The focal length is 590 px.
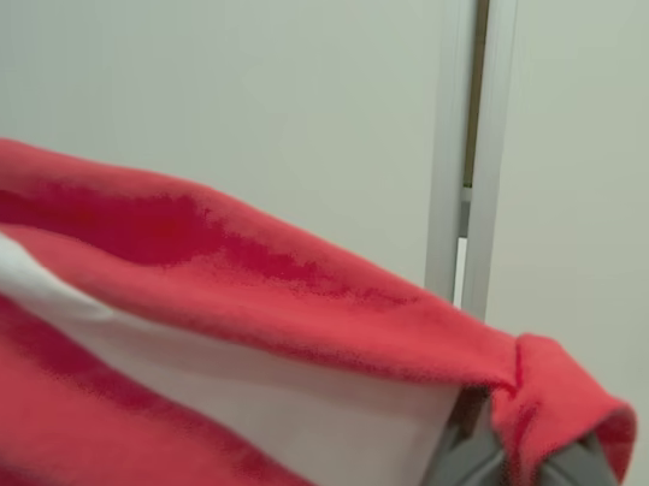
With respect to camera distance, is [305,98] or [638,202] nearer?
[638,202]

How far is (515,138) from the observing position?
2.243ft

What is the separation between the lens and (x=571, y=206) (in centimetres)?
65.5

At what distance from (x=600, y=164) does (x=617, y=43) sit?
0.13 metres

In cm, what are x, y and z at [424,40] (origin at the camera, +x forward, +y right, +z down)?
(73.6, 12.0, -24.3)

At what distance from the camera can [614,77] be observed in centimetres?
62.9

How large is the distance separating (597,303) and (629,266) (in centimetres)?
5.7

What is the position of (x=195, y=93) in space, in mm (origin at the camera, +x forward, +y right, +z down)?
(882, -159, -193)

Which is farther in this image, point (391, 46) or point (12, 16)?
point (12, 16)

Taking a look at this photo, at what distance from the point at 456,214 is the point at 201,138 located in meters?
0.36

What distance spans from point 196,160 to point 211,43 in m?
0.15

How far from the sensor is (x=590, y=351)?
64.6 cm

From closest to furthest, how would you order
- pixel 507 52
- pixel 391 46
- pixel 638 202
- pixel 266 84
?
pixel 638 202
pixel 507 52
pixel 391 46
pixel 266 84

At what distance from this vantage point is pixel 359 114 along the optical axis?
0.78m

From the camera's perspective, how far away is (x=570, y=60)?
2.137 ft

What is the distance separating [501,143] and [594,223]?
0.14 metres

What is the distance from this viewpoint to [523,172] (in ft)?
2.23

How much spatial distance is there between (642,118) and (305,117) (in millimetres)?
416

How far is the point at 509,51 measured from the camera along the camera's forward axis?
2.241 ft

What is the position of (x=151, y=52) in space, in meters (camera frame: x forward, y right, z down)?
(0.909, -0.217, -0.249)

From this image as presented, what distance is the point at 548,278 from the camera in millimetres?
669

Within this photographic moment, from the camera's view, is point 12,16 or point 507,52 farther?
point 12,16

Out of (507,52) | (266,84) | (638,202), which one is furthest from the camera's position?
(266,84)
